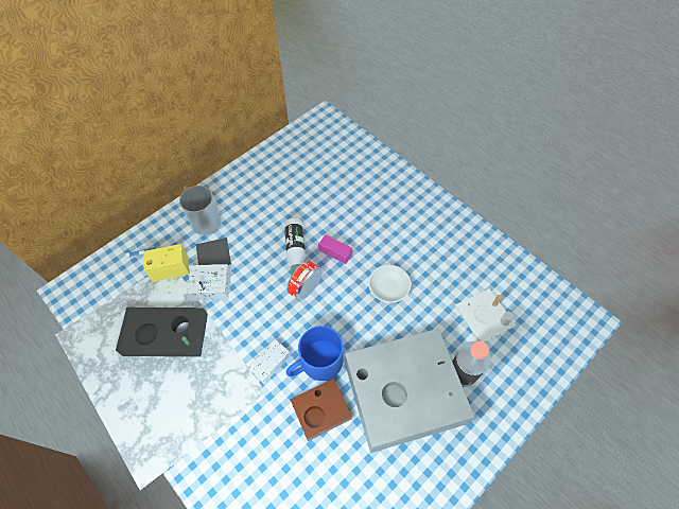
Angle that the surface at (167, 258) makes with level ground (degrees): 1 deg
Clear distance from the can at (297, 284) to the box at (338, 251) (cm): 5.7cm
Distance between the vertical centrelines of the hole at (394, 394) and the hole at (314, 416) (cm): 15.3cm
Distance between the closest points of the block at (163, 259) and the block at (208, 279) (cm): 1.3cm
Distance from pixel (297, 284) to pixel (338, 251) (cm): 14.3cm
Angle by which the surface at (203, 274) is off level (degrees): 0 deg
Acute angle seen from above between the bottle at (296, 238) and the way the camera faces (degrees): 6 deg
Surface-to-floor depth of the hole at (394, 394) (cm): 2.4cm
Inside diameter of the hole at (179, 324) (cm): 3.7cm
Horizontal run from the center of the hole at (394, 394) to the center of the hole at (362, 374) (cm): 7.0cm
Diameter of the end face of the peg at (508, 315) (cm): 2.1cm
